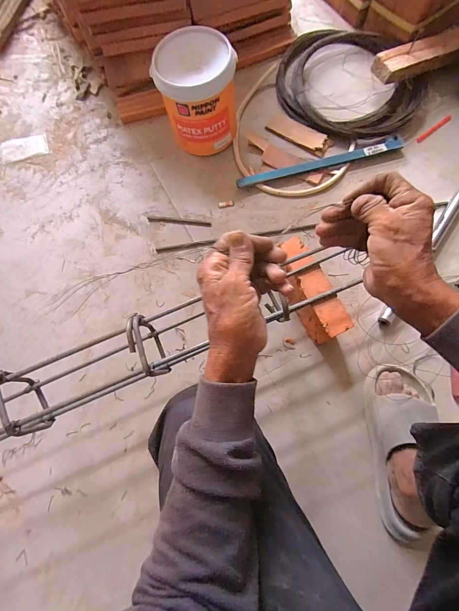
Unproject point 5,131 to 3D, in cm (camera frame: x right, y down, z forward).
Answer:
(-53.9, -41.9, 71.4)

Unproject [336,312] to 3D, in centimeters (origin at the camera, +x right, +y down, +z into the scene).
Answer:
(18.1, 1.1, 50.2)

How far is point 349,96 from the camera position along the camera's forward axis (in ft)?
2.340

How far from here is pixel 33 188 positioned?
68.3cm

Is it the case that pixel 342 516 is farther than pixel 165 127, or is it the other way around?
pixel 165 127

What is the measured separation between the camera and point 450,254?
24.14 inches

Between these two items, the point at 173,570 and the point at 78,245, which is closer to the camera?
the point at 173,570

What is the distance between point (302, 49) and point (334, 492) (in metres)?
0.976

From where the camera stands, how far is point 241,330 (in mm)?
265

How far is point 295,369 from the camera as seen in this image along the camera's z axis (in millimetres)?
577

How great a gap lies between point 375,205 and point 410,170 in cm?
50.5

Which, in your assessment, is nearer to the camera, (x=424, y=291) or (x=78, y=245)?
(x=424, y=291)

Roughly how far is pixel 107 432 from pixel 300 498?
0.370 metres

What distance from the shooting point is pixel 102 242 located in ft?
2.133

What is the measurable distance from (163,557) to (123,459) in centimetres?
33.3

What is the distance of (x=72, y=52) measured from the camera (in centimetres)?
76.0

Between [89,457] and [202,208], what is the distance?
1.805 ft

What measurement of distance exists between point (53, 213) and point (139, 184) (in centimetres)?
20.4

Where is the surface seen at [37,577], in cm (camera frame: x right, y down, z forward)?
(-32.8, 46.5, 50.6)

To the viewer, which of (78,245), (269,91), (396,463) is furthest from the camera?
(269,91)

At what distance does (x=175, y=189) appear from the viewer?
2.218 ft

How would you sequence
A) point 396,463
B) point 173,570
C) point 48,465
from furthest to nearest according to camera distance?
1. point 48,465
2. point 396,463
3. point 173,570

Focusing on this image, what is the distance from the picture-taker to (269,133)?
694 millimetres
